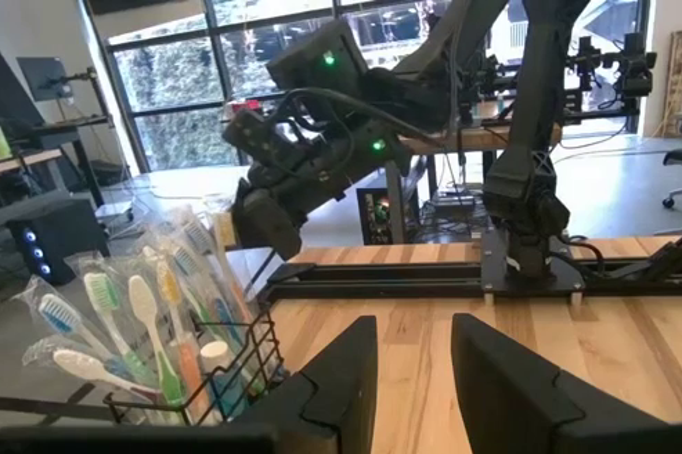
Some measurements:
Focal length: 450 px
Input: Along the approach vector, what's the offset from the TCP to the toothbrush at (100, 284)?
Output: 19.3 cm
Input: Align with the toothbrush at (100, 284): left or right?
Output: left
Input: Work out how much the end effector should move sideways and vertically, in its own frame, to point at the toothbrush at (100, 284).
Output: left: 20.8 cm, down: 7.3 cm
